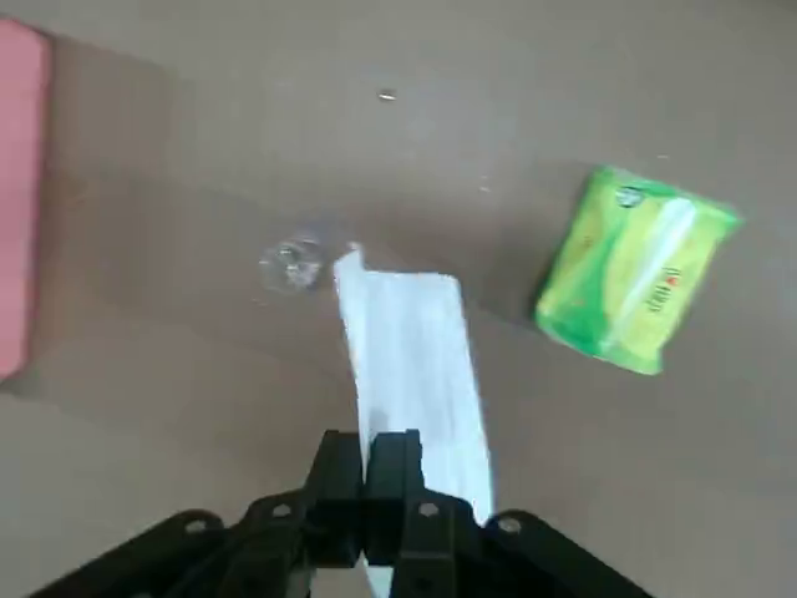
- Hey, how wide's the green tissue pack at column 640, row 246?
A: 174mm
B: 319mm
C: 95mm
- C: 95mm
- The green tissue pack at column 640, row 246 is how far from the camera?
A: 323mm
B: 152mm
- A: 323mm
